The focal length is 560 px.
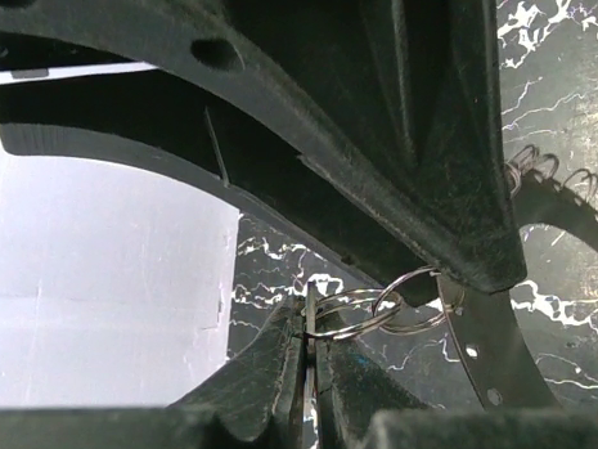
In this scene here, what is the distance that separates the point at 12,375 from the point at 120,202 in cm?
23.4

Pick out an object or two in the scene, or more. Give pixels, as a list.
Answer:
- small split rings (409, 304)

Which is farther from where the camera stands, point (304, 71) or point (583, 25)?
point (583, 25)

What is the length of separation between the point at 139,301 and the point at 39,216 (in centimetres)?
15.6

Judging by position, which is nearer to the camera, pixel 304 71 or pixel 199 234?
pixel 304 71

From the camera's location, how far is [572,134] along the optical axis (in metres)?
0.375

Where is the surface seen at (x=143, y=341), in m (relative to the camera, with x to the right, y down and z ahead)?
(-0.197, 0.149, 0.708)

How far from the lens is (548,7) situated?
40.6cm

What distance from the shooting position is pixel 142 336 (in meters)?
0.709

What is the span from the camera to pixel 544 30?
1.331 feet

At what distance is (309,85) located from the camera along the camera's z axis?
0.363 feet

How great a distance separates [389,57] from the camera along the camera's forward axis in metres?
0.114

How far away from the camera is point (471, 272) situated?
117mm

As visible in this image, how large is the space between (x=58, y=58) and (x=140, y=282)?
0.618 m

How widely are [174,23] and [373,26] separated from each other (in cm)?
4.4

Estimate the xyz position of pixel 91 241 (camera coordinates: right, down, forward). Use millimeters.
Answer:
(-252, 21, 687)

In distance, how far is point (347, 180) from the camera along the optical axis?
11.2cm

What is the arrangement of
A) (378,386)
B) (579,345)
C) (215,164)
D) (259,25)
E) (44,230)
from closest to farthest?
(378,386) < (259,25) < (215,164) < (579,345) < (44,230)
